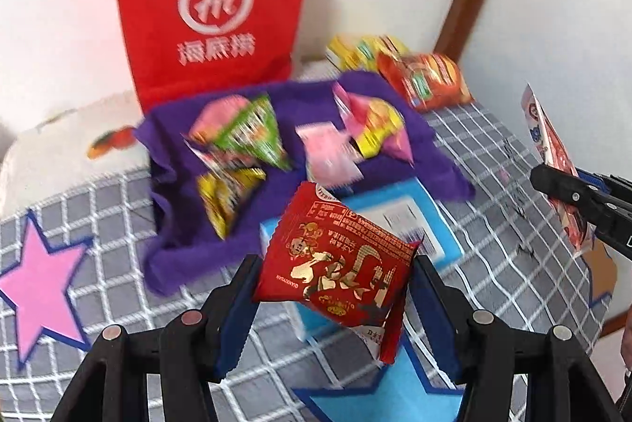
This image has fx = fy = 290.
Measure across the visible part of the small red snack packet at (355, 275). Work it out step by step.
Physical size: about 5.7 cm
Edge pixels: (272, 236), (403, 298)
Size in the image = sqrt((403 - 272)^2 + (298 - 236)^2) = 145 px
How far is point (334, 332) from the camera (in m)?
0.223
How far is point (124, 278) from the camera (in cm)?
20.4
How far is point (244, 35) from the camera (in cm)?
30.7
